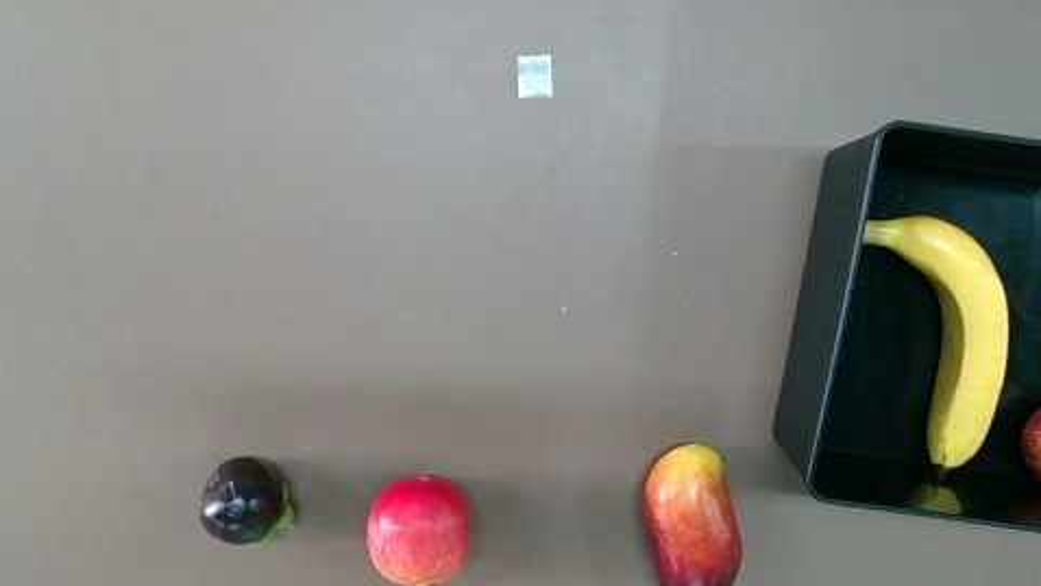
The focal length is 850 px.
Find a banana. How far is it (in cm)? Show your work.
Position in the image: (941, 251)
Edges: (919, 217), (986, 436)
Span in pixels = √((986 − 919)² + (436 − 217)²) = 229 px
Physical span ≈ 16.3 cm
Depth = focal length × physical span ÷ span in pixels = 850 × 16.3 ÷ 229 = 60.5 cm
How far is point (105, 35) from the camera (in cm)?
60.7
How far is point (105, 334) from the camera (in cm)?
64.0
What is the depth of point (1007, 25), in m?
0.58
